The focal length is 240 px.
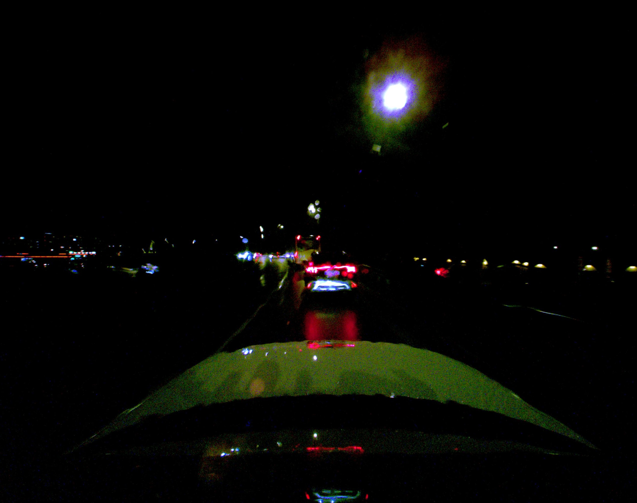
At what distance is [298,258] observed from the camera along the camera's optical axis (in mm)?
22016

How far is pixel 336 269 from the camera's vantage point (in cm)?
706

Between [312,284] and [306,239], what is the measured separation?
15359mm

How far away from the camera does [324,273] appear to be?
23.0 feet

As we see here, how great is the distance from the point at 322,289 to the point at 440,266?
500 centimetres

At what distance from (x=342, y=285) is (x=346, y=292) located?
0.23m

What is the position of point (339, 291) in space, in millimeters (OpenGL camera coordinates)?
(476, -1193, -6940)

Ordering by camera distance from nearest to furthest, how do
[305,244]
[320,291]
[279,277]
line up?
[320,291], [279,277], [305,244]

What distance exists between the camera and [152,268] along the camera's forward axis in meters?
13.4

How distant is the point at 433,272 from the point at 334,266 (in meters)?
4.70

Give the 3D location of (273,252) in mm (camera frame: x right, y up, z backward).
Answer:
(-12003, -639, -57808)

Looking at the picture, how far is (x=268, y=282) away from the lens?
12010 mm

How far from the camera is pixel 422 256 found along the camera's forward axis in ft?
32.3

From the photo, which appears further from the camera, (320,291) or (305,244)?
(305,244)

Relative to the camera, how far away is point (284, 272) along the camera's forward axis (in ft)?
58.9

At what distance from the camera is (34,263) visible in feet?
24.6

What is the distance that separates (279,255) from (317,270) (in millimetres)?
52226

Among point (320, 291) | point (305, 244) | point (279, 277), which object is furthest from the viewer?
point (305, 244)

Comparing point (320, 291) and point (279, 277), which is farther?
point (279, 277)

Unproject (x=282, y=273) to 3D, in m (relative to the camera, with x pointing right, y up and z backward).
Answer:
(-2.93, -1.70, -17.31)

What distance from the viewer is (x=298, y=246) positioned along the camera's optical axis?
22.0 m

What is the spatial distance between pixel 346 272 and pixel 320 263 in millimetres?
816
